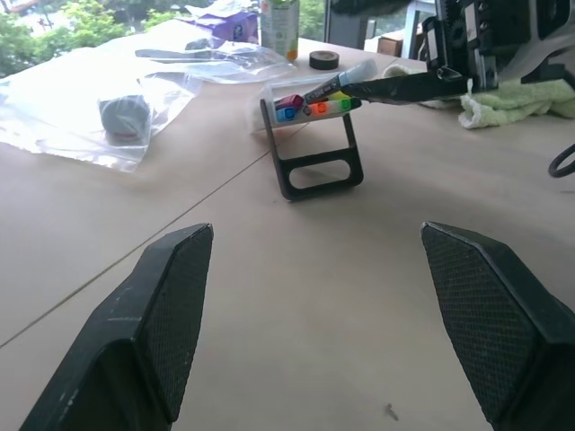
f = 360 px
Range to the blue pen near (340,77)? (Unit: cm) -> 27.1 cm
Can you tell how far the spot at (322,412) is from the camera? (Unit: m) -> 0.174 m
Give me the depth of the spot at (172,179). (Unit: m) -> 0.332 m
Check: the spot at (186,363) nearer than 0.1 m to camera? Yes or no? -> Yes
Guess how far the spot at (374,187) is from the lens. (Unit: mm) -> 327 mm
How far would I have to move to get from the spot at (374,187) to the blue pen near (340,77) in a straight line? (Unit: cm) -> 10.5 cm
